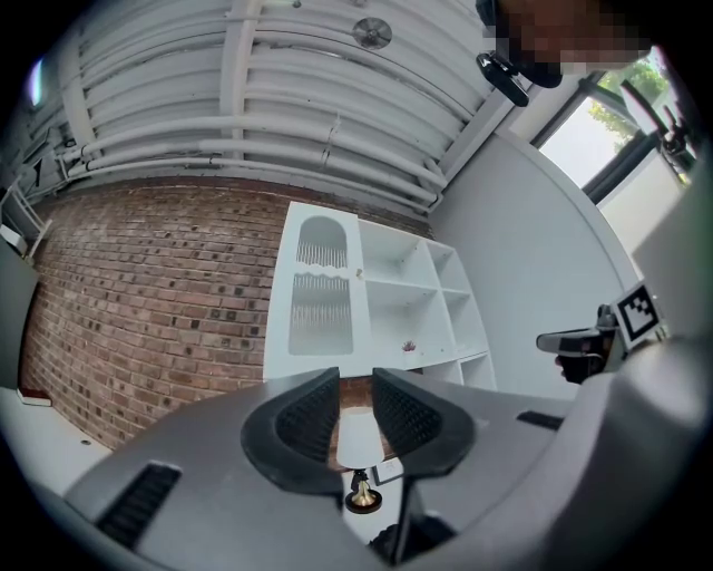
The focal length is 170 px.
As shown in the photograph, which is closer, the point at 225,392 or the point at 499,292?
the point at 225,392

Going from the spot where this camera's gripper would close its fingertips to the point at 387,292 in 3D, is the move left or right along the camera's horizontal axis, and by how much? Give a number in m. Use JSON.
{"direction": "right", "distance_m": 0.130}

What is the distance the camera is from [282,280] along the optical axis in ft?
1.575

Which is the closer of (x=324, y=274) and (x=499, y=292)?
(x=324, y=274)

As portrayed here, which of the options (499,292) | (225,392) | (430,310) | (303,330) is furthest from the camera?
(499,292)

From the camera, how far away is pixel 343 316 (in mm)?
506

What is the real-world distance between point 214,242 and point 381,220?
1.223 m

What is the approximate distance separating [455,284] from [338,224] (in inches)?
31.45

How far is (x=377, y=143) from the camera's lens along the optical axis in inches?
49.32

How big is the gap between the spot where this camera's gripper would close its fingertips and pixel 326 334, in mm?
376

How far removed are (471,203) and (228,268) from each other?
5.966 ft

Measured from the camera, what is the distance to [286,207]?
106.3 centimetres

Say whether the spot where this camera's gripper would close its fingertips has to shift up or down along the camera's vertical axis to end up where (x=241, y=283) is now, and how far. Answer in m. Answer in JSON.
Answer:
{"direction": "up", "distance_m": 0.059}

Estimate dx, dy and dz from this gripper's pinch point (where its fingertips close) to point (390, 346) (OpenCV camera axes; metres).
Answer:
(0.163, 0.248, 0.679)

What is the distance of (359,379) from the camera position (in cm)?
73.4

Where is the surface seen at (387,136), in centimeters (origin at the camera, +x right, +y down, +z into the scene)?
(28.1, -132.9, 120.3)

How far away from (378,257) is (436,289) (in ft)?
1.314

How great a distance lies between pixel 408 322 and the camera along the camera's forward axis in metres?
0.887

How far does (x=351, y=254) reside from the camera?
0.621 metres

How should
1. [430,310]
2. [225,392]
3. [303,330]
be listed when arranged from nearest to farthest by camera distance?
[303,330] < [225,392] < [430,310]

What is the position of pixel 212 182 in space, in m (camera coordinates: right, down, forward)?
(-1.103, -0.792, 0.938)

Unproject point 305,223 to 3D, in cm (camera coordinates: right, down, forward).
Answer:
(-19.4, -24.0, 62.0)

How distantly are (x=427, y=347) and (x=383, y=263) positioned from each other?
534 mm

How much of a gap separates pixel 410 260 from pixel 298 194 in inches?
38.14

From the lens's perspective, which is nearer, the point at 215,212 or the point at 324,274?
the point at 324,274

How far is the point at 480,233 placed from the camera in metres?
1.123

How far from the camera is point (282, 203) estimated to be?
1071mm
